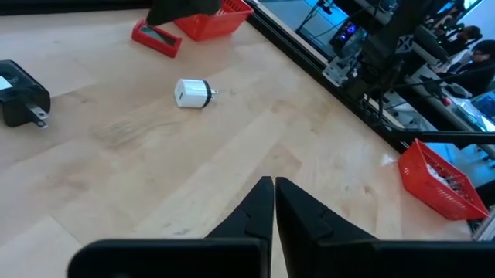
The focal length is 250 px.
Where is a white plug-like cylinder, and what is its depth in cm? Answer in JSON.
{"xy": [193, 92], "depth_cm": 29.0}
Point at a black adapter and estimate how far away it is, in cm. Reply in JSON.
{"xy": [18, 92], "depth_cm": 18.2}
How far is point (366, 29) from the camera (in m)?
0.854
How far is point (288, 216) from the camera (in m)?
0.082
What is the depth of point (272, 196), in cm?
8.6
